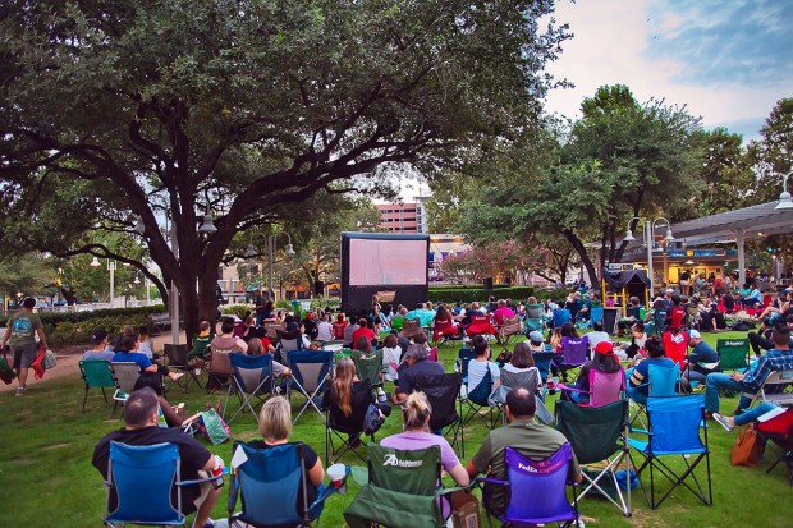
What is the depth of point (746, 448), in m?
5.56
